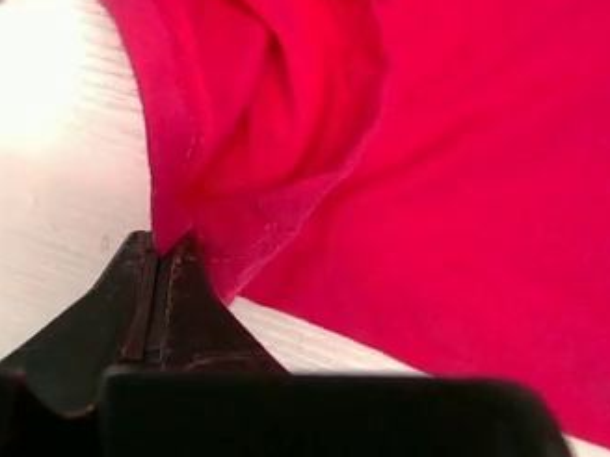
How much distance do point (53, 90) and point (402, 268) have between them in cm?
14.4

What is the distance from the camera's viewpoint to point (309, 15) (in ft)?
0.822

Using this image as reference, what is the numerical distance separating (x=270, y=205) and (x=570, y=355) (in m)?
0.126

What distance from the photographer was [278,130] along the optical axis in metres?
0.254

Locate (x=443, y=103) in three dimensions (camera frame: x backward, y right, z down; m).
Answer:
(-0.270, 0.049, -0.045)

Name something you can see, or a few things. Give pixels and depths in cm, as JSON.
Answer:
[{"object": "shirt", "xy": [503, 52], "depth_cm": 27.2}]

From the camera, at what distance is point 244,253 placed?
22.7 cm

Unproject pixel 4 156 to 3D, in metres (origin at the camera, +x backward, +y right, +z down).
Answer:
(-0.259, -0.112, -0.026)

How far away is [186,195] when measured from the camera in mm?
233

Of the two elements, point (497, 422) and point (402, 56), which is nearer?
point (497, 422)

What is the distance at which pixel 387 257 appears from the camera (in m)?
0.273

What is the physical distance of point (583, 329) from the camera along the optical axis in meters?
0.285

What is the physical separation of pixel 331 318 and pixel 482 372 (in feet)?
0.189

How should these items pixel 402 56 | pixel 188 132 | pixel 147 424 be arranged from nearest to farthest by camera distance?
1. pixel 147 424
2. pixel 188 132
3. pixel 402 56

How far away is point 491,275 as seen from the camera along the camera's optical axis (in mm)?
280

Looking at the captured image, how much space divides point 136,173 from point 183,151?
4.1 cm

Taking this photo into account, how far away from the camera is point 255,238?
0.759ft

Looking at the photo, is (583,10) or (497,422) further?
(583,10)
